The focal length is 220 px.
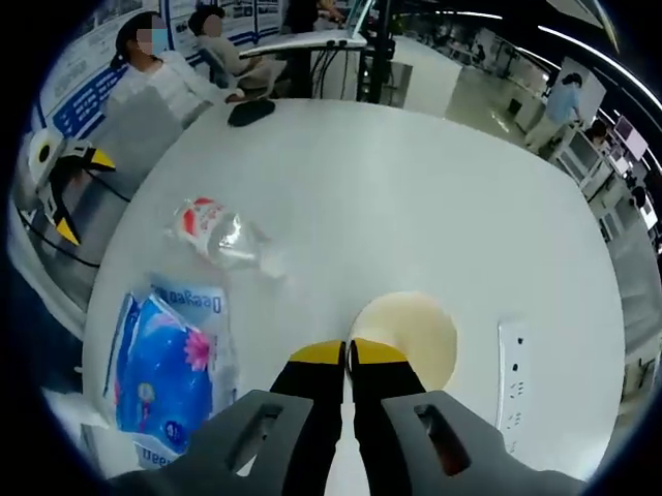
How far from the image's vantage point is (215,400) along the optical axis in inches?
4.80

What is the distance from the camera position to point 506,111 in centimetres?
291.8

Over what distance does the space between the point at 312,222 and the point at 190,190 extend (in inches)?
7.79

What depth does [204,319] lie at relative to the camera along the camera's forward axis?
0.158 m

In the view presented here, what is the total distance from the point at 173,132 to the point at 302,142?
334mm

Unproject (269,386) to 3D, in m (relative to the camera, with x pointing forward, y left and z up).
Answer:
(0.150, 0.063, -0.125)

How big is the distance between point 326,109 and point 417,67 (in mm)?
1505

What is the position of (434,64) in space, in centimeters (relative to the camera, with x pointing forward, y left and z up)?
(118.0, -72.0, 138.9)

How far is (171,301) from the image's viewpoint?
0.508 ft

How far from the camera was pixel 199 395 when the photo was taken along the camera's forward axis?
117 millimetres

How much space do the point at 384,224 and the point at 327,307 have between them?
113mm

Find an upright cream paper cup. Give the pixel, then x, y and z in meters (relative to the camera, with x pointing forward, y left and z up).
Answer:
(411,327), at (0.117, -0.040, -0.050)

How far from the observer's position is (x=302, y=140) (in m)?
0.325

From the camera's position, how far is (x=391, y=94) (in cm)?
167.0

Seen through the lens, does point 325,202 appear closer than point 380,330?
No

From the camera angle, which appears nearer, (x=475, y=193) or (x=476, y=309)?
(x=476, y=309)

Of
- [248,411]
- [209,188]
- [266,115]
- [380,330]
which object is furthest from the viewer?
[266,115]

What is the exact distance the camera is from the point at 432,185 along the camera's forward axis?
0.944ft
